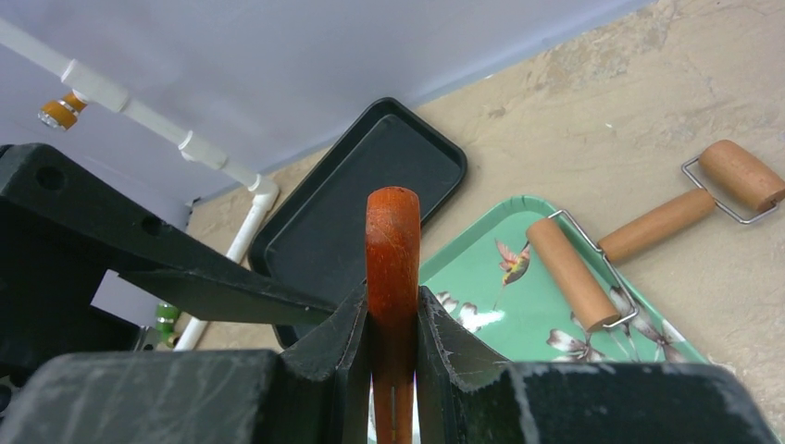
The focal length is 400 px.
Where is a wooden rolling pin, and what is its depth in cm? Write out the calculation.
Position in the image: (595, 312)
Endpoints: (535, 222), (603, 323)
Span in pixels = √((603 − 535)² + (323 − 222)²) = 122 px
True span ≈ 10.6 cm
Distance from the camera = focal length × true span ÷ span in pixels = 400 × 10.6 ÷ 122 = 34.8 cm
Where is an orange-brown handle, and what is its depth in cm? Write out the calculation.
Position in the image: (393, 203)
Endpoints: (369, 315), (416, 315)
Span in pixels = 416 − 369 = 47 px
True span ≈ 1.3 cm
Distance from the camera = focal length × true span ÷ span in pixels = 400 × 1.3 ÷ 47 = 11.1 cm
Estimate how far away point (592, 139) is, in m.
0.418
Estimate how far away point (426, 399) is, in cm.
9.3
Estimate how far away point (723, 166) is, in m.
0.318
